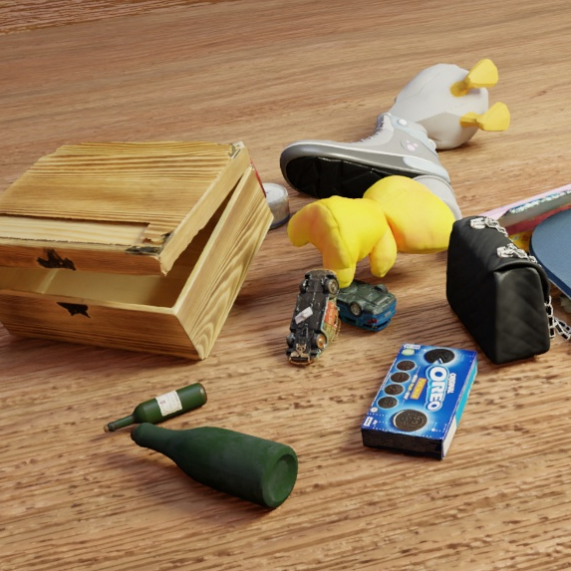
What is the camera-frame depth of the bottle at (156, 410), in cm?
93.0
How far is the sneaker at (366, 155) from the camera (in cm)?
129.5
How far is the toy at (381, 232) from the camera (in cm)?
109.9
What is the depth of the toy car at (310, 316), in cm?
102.7
